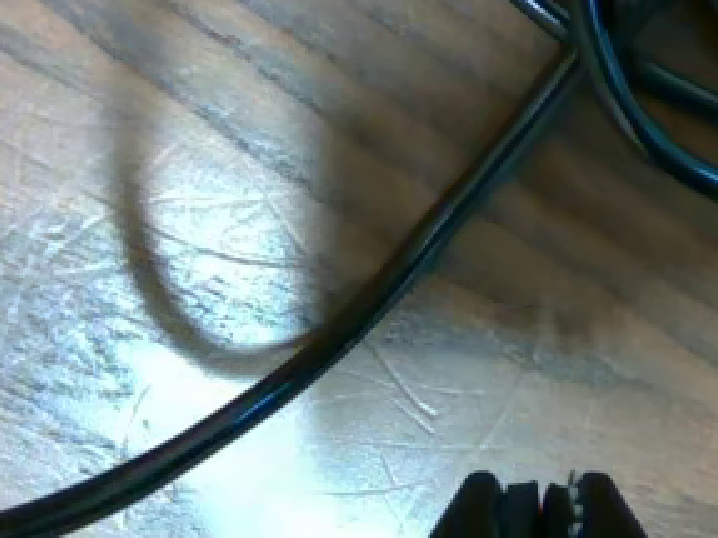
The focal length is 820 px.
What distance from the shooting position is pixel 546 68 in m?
0.106

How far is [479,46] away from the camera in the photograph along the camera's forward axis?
0.108 m

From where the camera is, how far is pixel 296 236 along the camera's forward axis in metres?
0.117

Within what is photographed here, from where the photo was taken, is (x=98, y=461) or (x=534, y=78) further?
(x=98, y=461)

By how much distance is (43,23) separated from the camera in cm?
11.3

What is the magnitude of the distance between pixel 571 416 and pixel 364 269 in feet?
0.126

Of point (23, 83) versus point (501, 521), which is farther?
point (23, 83)

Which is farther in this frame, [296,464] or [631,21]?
[296,464]

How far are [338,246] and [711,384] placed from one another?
0.060 meters

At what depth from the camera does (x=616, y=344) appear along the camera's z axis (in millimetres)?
117

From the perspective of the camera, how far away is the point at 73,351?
125mm

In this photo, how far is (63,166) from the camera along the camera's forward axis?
118mm

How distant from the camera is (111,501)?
0.414 ft

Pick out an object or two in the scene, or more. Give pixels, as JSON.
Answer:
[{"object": "crossing black cables", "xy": [584, 61]}]

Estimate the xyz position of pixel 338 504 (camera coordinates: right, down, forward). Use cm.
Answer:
(-0.2, 3.6, 12.8)

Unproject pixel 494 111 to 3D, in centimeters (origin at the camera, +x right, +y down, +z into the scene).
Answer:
(1.9, -2.2, 11.0)

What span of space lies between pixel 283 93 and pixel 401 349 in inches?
1.55
